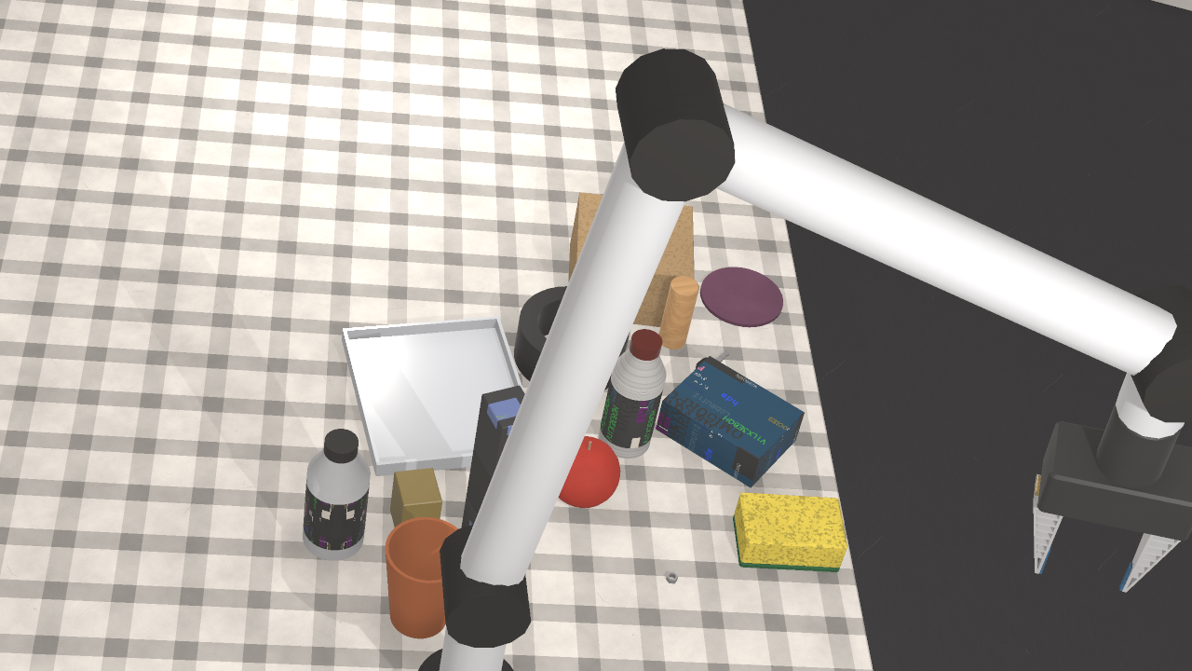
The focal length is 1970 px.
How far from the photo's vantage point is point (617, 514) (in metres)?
1.902

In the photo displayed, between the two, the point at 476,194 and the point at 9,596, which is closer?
the point at 9,596

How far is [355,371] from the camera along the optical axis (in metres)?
1.965

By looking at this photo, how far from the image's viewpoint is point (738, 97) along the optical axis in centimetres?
241.9

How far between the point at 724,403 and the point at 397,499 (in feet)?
1.163

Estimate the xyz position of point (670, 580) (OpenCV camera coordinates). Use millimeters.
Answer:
(69, 229, 1846)

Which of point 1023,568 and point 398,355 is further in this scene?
point 1023,568

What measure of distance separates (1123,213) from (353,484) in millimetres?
2163

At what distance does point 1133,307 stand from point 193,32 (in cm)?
133.0

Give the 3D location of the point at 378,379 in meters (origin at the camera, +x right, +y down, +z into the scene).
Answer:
(-0.218, 0.044, 1.980)

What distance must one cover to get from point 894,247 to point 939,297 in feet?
6.587

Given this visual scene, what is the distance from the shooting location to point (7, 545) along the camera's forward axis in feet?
5.801

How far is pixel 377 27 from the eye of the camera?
2.412 metres

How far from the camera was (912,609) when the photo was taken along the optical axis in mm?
2803

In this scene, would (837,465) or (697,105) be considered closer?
(697,105)

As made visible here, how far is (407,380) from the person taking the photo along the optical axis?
78.14 inches

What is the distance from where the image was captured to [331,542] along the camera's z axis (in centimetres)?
179.3
